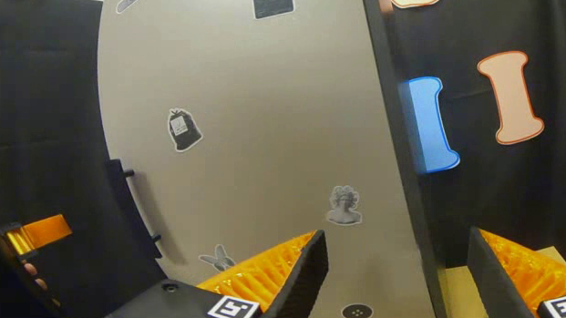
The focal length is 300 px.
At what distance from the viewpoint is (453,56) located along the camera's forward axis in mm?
627

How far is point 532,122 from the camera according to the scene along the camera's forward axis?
1.917 feet

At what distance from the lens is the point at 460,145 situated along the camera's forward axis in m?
0.668

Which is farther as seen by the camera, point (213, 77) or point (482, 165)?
point (482, 165)

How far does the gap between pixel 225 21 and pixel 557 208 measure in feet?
3.328

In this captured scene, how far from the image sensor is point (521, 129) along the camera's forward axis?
0.599m

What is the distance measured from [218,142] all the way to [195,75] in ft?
0.267

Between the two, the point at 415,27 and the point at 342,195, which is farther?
the point at 415,27

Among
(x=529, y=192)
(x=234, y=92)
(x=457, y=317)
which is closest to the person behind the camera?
(x=234, y=92)

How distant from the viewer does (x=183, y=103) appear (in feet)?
0.982

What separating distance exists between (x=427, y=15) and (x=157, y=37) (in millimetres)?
690

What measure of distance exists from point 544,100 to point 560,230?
508 mm

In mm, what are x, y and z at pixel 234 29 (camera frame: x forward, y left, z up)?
(271, 59, 142)

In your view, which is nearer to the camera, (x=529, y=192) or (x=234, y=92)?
(x=234, y=92)

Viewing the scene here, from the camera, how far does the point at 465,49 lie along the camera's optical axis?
24.16 inches

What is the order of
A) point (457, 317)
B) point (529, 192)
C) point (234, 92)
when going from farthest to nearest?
1. point (529, 192)
2. point (457, 317)
3. point (234, 92)

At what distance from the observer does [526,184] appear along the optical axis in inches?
24.63

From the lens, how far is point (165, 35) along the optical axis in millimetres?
290

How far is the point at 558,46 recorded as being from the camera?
500 mm

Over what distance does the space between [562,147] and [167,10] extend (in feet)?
3.287

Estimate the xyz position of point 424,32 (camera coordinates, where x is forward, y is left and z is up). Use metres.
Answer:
(0.637, -0.358, 0.384)

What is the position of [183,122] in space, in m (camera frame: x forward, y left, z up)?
(0.304, 0.110, 0.038)

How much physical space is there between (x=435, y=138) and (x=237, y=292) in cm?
70.3
